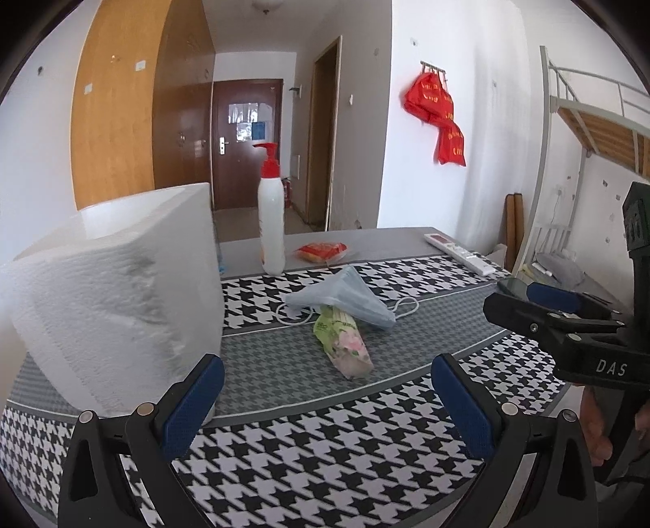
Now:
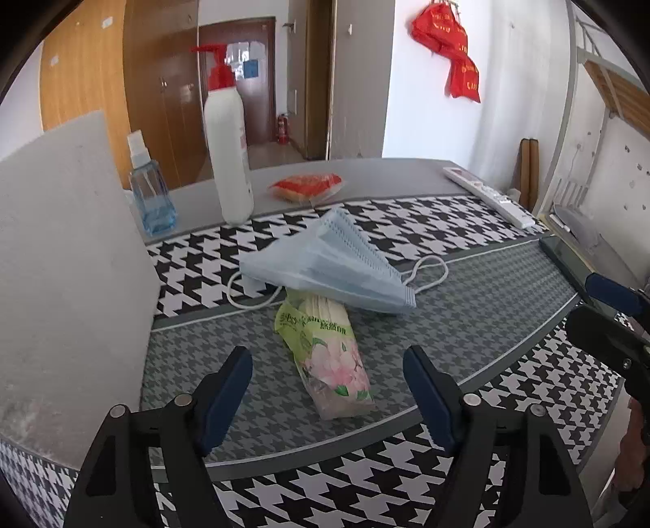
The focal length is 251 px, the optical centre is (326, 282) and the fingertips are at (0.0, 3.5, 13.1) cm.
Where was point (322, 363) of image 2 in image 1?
[345, 339]
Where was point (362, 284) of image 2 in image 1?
[364, 305]
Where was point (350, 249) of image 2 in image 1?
[358, 288]
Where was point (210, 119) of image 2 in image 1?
[264, 200]
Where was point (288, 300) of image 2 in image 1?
[321, 315]
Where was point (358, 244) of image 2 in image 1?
[362, 286]
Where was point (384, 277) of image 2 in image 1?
[377, 303]
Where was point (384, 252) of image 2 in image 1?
[376, 295]
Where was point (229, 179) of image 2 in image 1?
[273, 243]
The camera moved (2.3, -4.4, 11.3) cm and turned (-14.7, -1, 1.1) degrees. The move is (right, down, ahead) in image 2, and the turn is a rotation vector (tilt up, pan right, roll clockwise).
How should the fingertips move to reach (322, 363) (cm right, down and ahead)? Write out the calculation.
In image 1: (345, 339)
Lens distortion: small
Corrected for the turn = (345, 339) rotated by (14.7, 1, -1.1) degrees = (349, 273)
Parallax in y = 273 − 363 = -90 px
Pixels from centre = 273 − 282 = -9 px
Depth = (focal length × move down − pixels from centre × move ahead) / parallax = (251 × (-4.4) − (-9) × 11.3) / (-90) = (-1104.4 − (-101.7)) / (-90) = -1002.7 / (-90) = 11.1 cm
Right of the camera = (x − centre x) × depth / focal length = (322 − 326) × 11.1 / 251 = -0.2 cm
Down from the camera = (y − centre y) × depth / focal length = (363 − 282) × 11.1 / 251 = 3.6 cm
From the fingertips = (right, down, depth) − fingertips = (-0.2, 3.6, 11.1) − (0.0, 3.5, 13.1) = (-0.2, 0.1, -2.0) cm
Would the fingertips close on that exact spot? yes
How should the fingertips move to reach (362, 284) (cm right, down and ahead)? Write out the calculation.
In image 1: (364, 305)
Lens distortion: small
Corrected for the turn = (364, 305) rotated by (14.7, 1, -1.1) degrees = (369, 239)
Parallax in y = 239 − 284 = -45 px
Pixels from centre = 239 − 282 = -43 px
Depth = (focal length × move down − pixels from centre × move ahead) / parallax = (251 × (-4.4) − (-43) × 11.3) / (-45) = (-1104.4 − (-485.9)) / (-45) = -618.5 / (-45) = 13.7 cm
Right of the camera = (x − centre x) × depth / focal length = (362 − 326) × 13.7 / 251 = 2.0 cm
Down from the camera = (y − centre y) × depth / focal length = (284 − 282) × 13.7 / 251 = 0.1 cm
From the fingertips = (right, down, depth) − fingertips = (2.0, 0.1, 13.7) − (0.0, 3.5, 13.1) = (2.0, -3.4, 0.6) cm
Would the fingertips close on that exact spot? no
